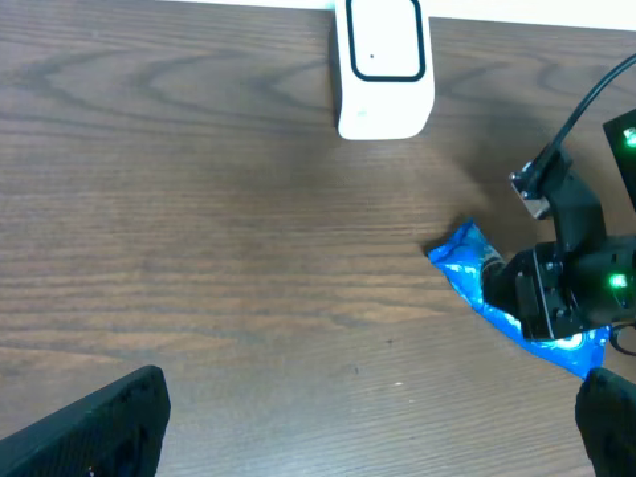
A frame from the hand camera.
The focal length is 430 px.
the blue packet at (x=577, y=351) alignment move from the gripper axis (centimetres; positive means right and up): (18.6, -18.8)
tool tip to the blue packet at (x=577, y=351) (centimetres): 35.2
